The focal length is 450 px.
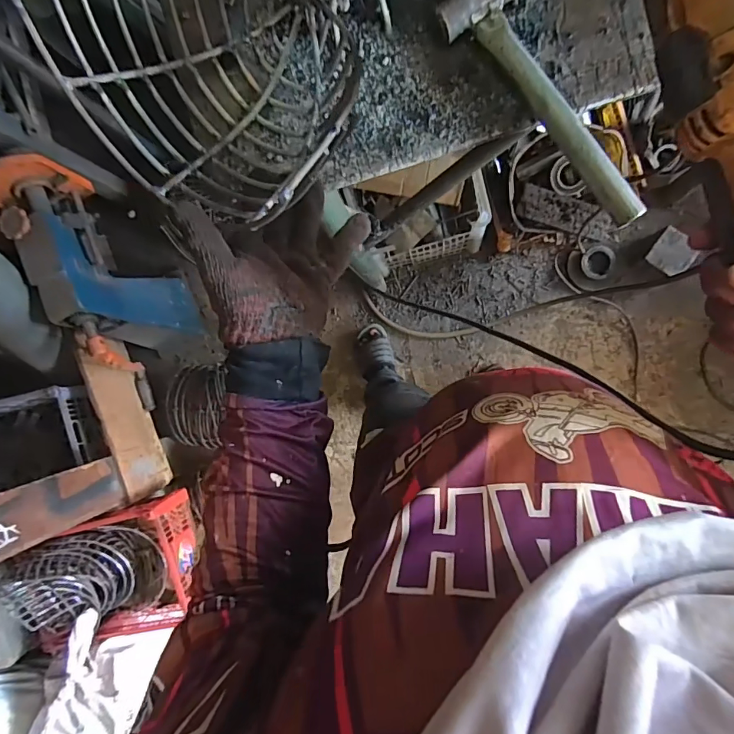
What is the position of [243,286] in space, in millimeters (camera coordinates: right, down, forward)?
(-94, -62, 350)

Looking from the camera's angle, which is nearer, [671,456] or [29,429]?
[671,456]

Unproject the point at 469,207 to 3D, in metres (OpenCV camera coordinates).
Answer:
(0.254, -0.390, 1.111)

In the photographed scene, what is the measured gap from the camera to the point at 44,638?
46.94 inches

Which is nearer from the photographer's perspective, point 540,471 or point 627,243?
point 540,471

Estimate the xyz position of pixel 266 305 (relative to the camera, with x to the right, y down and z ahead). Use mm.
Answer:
(-78, -48, 358)

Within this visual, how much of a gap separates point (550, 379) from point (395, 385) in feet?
1.630

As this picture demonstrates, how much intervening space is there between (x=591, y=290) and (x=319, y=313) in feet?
3.416

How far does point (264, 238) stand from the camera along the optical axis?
40.3 cm

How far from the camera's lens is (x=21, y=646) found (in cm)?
117.3

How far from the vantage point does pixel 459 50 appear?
1.327 feet

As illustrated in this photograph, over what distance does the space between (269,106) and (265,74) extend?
0.096 ft

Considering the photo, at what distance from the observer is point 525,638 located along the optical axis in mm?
151

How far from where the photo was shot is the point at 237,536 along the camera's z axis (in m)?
0.324

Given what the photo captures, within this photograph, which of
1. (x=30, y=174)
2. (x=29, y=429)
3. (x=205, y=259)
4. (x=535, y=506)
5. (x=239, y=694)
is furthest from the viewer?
(x=29, y=429)

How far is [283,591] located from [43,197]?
45.01 inches

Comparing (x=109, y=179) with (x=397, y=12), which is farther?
(x=109, y=179)

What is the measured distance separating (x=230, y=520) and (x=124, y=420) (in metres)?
1.041

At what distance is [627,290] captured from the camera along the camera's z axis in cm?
118.2

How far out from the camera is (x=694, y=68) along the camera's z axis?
244 millimetres

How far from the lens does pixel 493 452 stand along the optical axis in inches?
11.16

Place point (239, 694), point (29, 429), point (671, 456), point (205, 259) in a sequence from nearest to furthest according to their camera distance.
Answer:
point (239, 694) < point (671, 456) < point (205, 259) < point (29, 429)

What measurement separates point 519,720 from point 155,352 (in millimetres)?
1442
